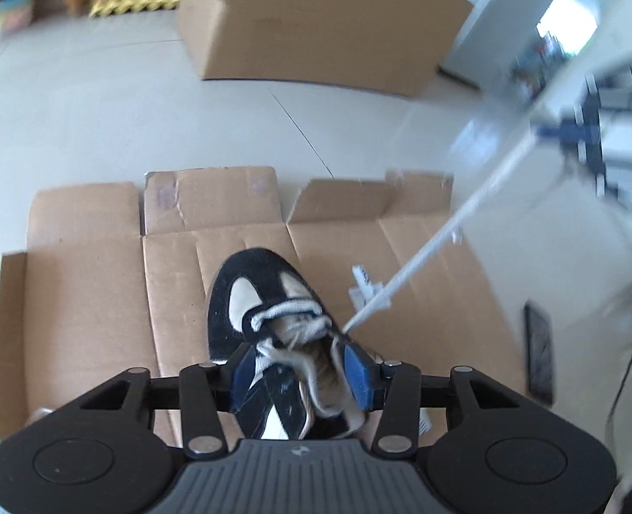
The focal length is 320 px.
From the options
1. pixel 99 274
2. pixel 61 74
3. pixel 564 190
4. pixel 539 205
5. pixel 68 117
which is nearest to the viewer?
pixel 99 274

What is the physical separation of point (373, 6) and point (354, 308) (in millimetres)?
539

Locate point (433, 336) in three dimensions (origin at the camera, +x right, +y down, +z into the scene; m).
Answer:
(0.134, 0.088, 0.342)

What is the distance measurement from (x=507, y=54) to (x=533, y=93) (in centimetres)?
235.2

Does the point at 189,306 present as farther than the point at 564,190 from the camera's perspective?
No

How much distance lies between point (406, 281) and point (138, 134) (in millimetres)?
390

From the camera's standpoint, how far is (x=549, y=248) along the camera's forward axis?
2.063ft

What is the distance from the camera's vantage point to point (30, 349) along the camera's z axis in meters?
0.180

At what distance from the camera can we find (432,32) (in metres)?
0.557

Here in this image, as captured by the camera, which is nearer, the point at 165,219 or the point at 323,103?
the point at 165,219

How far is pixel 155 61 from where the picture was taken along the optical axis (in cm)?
47.7

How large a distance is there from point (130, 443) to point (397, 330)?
30.7cm

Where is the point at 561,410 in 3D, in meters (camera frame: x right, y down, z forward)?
(0.398, 0.236, 0.361)

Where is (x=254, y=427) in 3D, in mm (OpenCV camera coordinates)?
(-37, 104, 176)

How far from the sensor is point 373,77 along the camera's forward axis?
2.095ft

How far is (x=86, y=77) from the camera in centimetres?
39.5

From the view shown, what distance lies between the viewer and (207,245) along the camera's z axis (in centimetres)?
30.1

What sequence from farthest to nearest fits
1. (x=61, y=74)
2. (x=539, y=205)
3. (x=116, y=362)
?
(x=539, y=205) > (x=61, y=74) > (x=116, y=362)

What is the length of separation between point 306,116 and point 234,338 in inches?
16.50

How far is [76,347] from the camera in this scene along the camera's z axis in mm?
202

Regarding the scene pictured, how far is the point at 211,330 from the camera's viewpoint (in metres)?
0.223

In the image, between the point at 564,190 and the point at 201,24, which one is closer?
the point at 201,24

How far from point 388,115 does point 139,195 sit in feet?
1.750
